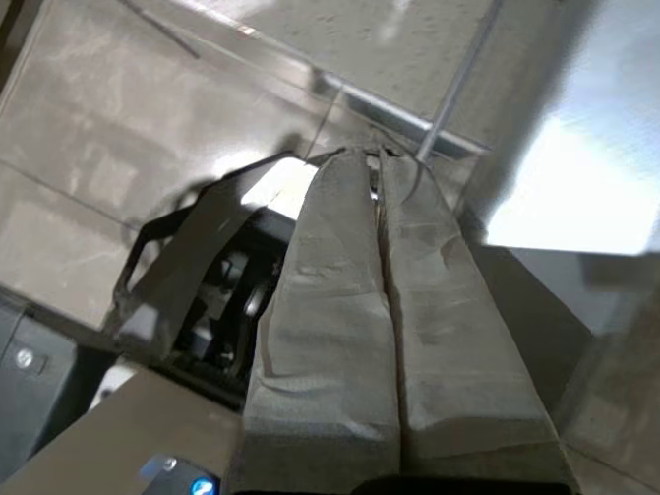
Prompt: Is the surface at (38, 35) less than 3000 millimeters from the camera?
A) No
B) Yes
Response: B

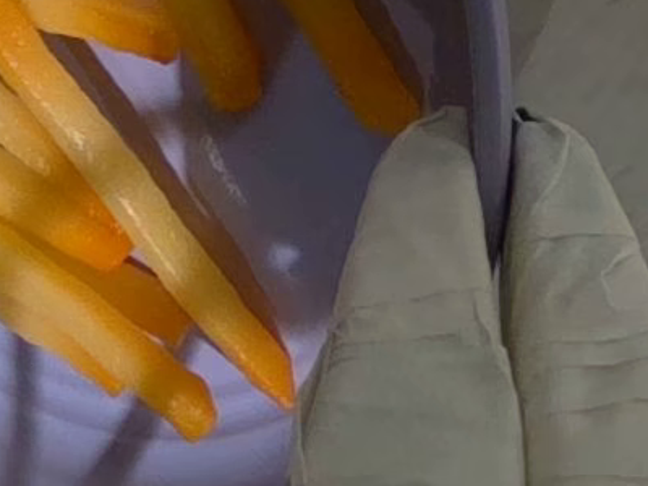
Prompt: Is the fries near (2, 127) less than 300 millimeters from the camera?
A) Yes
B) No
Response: A

